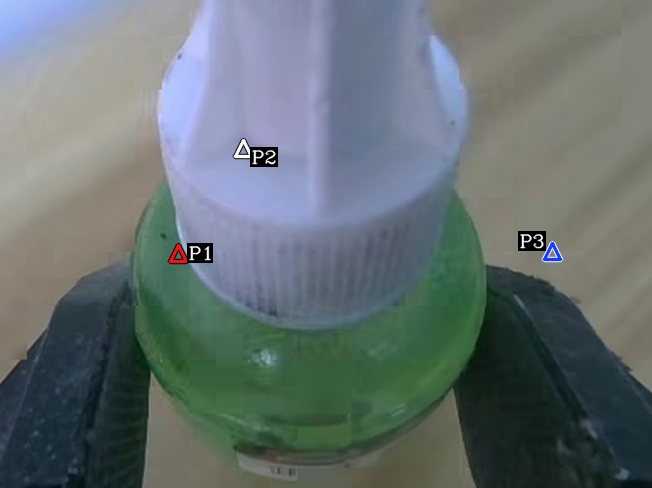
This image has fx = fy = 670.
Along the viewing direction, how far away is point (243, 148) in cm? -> 5.7 centimeters
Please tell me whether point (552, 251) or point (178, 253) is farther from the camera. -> point (552, 251)
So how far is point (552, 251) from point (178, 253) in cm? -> 9.6 centimeters
